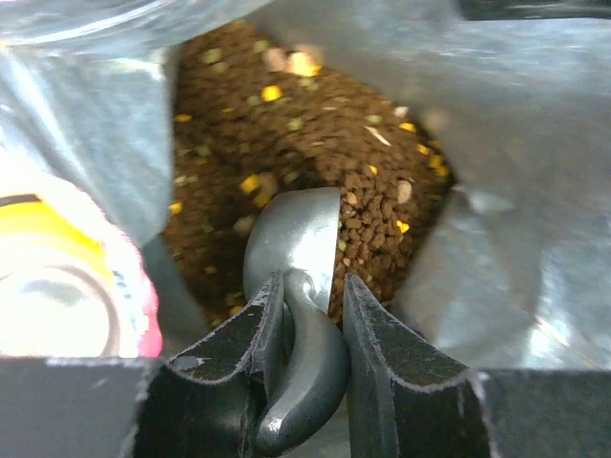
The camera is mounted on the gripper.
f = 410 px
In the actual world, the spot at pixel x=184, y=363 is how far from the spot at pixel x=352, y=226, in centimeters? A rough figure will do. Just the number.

21

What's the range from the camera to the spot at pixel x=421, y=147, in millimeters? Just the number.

280

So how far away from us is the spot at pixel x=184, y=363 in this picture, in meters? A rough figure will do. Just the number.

0.07

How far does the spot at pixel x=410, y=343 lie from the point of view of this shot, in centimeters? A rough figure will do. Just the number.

9

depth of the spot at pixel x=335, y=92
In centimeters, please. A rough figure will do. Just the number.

27

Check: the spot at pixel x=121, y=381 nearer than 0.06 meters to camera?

yes

